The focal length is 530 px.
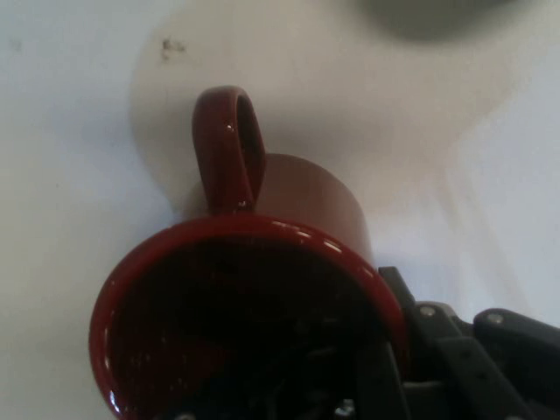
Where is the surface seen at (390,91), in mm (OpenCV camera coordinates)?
(45, -48, 218)

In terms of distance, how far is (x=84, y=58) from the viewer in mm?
226

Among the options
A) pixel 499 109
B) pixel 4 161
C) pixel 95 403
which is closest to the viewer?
pixel 499 109

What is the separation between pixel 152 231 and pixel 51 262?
2.16 inches

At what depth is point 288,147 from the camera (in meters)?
0.229

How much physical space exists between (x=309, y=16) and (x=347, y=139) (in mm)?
52

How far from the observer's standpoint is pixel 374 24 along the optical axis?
0.691 feet

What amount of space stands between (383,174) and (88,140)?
5.17 inches

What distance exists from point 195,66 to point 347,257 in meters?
0.128

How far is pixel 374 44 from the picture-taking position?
213mm

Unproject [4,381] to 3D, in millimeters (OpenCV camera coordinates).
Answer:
(-148, 93, 286)

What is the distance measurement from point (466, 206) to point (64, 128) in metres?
0.180

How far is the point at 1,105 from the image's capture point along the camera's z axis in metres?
0.236

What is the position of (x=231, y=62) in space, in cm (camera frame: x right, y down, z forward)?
(-2.1, -6.1, 22.1)

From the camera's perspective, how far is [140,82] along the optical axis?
22.7 cm

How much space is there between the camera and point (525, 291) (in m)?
0.239

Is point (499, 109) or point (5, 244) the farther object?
point (5, 244)

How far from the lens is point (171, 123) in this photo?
231mm

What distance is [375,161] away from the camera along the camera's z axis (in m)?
0.228

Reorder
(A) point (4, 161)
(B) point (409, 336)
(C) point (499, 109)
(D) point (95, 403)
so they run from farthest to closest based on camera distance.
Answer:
(D) point (95, 403) > (A) point (4, 161) > (C) point (499, 109) > (B) point (409, 336)

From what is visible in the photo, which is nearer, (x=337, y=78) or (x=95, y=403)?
(x=337, y=78)

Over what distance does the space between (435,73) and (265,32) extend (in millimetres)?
70

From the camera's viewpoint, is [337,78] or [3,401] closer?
[337,78]
